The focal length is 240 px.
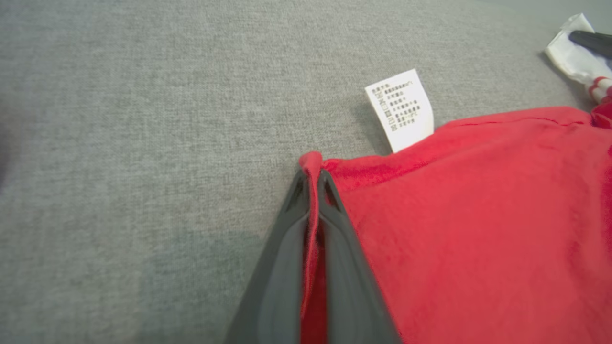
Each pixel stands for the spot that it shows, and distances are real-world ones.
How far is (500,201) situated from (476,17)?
0.173 m

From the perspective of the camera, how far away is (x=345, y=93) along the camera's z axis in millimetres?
116

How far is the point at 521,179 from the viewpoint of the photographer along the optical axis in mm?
121

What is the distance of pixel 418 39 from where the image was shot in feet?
0.494

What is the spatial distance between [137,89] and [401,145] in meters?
0.118

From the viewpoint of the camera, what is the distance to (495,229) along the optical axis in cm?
10.6

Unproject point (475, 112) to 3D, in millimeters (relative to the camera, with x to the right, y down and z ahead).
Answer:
(99, -29, 132)

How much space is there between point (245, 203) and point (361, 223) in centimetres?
4.7

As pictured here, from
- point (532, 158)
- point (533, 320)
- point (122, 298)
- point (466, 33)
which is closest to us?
point (122, 298)

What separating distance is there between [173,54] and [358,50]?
0.315 feet

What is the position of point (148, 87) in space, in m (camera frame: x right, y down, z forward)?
(-0.064, -0.031, 0.095)

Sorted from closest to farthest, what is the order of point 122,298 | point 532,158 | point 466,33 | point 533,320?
point 122,298, point 533,320, point 532,158, point 466,33

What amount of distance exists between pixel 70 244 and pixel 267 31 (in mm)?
123

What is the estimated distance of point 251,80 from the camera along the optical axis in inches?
4.21

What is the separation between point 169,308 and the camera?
6.9cm

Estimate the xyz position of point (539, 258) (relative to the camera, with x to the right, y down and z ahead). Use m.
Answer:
(0.113, 0.046, 0.105)

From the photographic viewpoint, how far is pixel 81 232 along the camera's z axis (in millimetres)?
71

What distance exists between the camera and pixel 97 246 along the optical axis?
7.1 centimetres

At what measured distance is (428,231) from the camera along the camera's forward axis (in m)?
0.098

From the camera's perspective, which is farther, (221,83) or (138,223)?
(221,83)

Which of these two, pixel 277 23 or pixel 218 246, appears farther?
pixel 277 23

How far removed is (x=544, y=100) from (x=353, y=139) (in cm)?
16.1

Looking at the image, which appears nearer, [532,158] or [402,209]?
[402,209]
